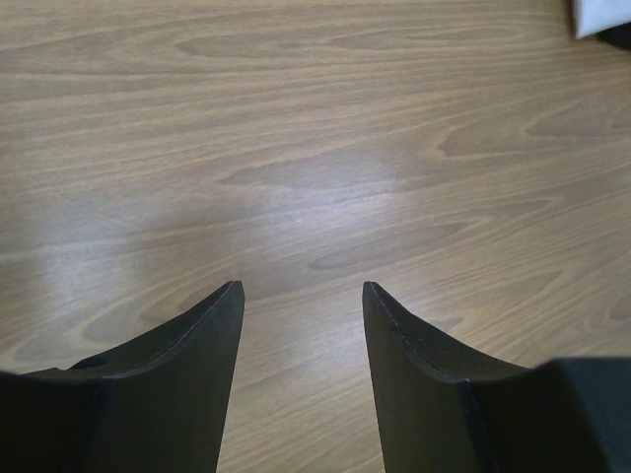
**Question:** Which one's nearer, the spot at (x=583, y=135) or the spot at (x=87, y=317)?
**Answer:** the spot at (x=87, y=317)

**Question:** Which one's nearer, the spot at (x=455, y=304) or the spot at (x=111, y=58)?
**Answer:** the spot at (x=111, y=58)

**Question:** Which one's nearer, the spot at (x=422, y=399) or the spot at (x=293, y=43)?
**Answer:** the spot at (x=422, y=399)

